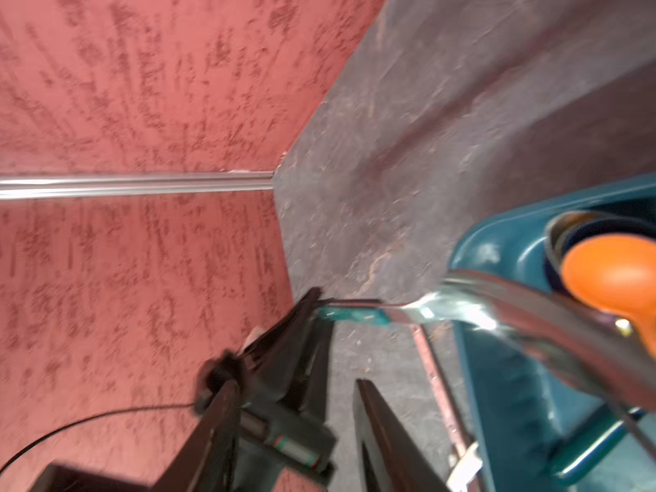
From what the wrist cam shows, up or down to be dead-on the orange spoon at (622, 272)?
up
Along the gripper's pointing direction, how far is the fingertip plane from the orange spoon at (622, 272) (centimetres)? Digits only.
5.4
How far apart sideways are the gripper tips and the orange spoon at (622, 272), and in what direction (centimetres)?
right 16.0
